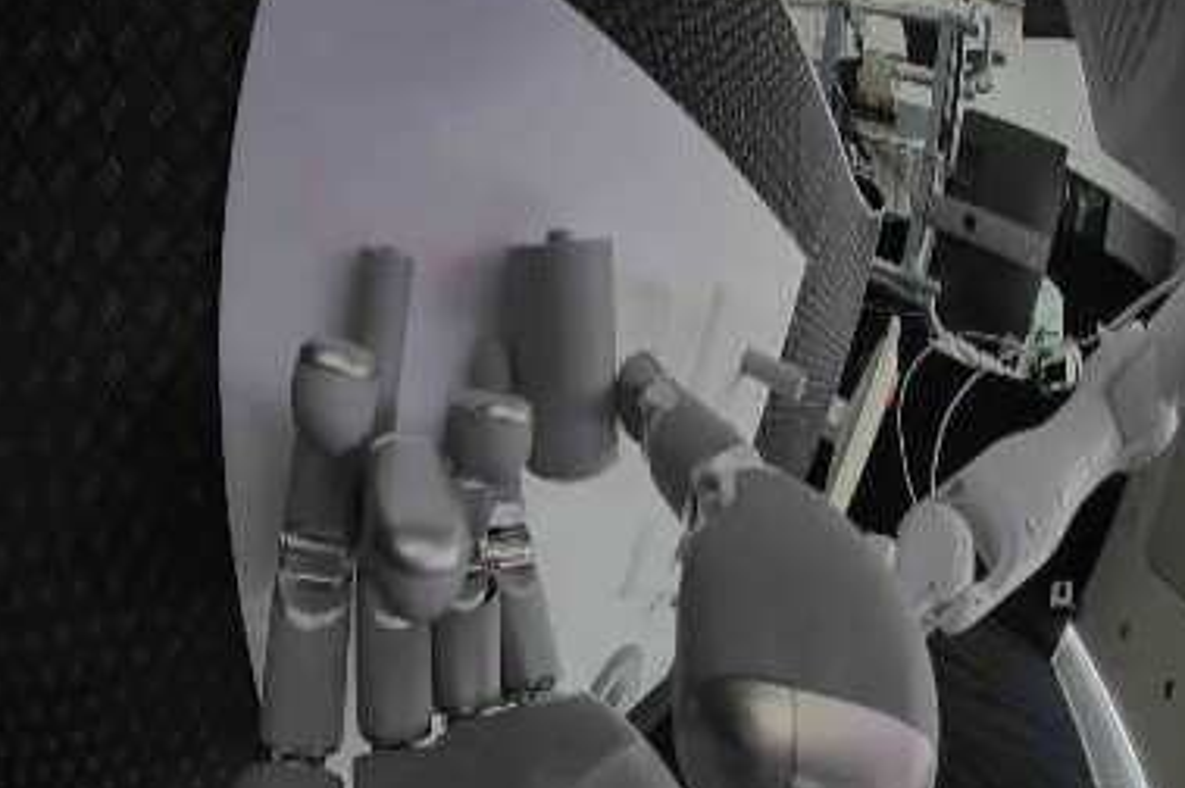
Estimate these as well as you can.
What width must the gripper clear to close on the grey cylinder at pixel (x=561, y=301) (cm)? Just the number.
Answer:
3.3
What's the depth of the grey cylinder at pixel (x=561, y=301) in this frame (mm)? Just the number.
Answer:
120
